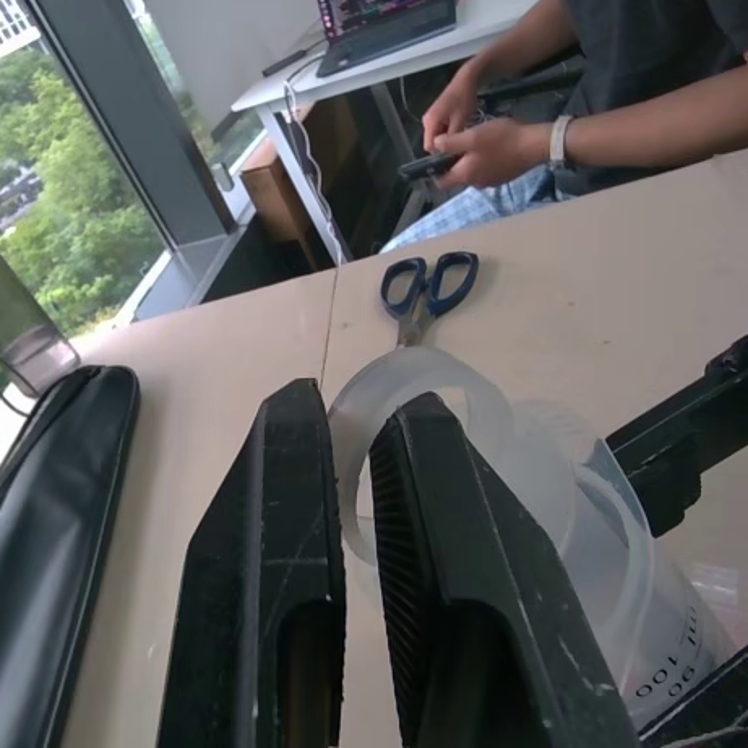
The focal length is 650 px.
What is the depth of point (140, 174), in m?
1.118
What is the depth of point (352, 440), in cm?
9.1
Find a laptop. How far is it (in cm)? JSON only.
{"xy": [377, 10], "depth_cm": 99.1}
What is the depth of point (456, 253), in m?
0.477
